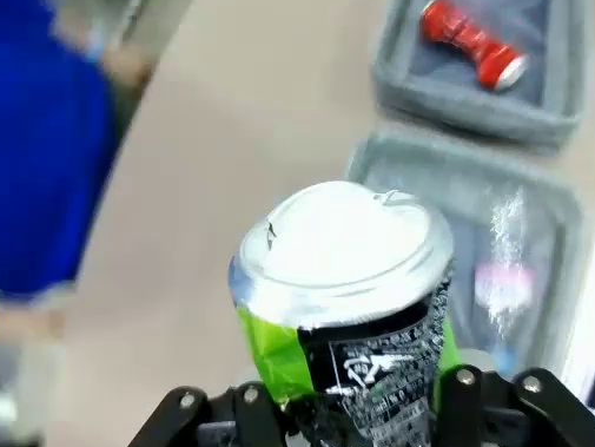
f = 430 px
**In terms of distance to the camera, which is greater: the spot at <404, 45> or the spot at <451, 402>?**
The spot at <404, 45>.

**I want to know how far the spot at <404, 45> is from the spot at <132, 179>. [mm] A rough figure will do.**
~383mm.

**How far from the camera would you say the spot at <131, 237> is? [mm] A rough figure will do.**
~515mm.

**Tell me the distance between the camera and the spot at <110, 276>. [mm] A rough figure will do.**
~513mm.

**Compare the spot at <132, 179> with the spot at <25, 162>: which one is closer to the camera?**
The spot at <25, 162>.

**Say the depth of the spot at <83, 268>. [mm] A rough figure will do.**
~525mm.

**Let me check the distance from the spot at <131, 237> to the spot at <25, 162>. [mm] A rough figure will do.**
~166mm.

